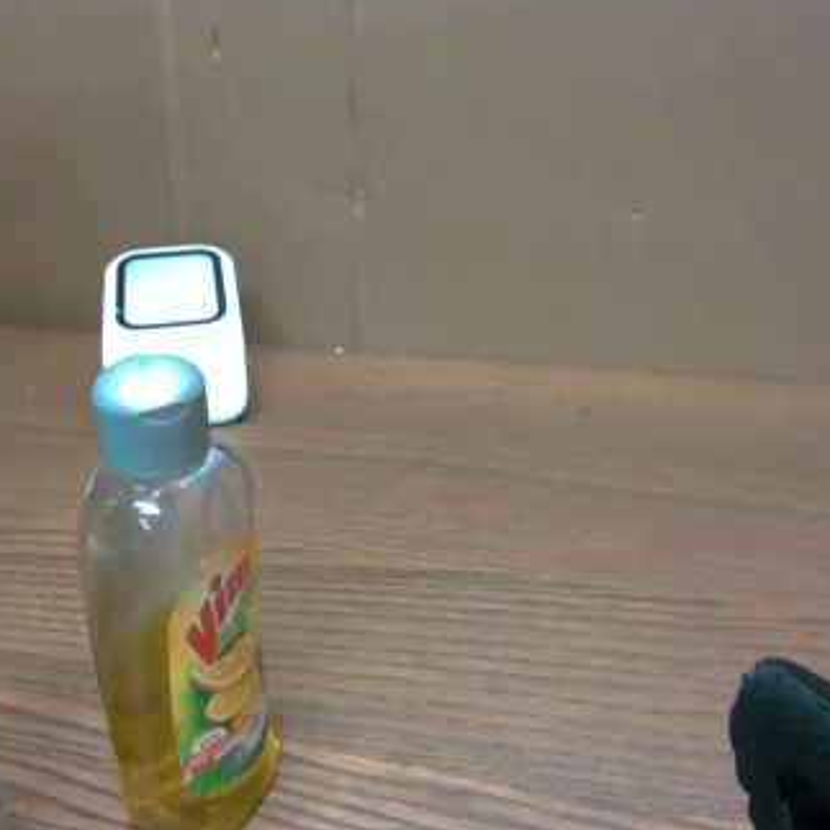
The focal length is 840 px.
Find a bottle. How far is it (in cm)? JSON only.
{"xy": [170, 561], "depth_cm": 23.3}
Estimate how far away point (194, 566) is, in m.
0.235
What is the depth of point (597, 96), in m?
0.538
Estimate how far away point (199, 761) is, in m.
0.261
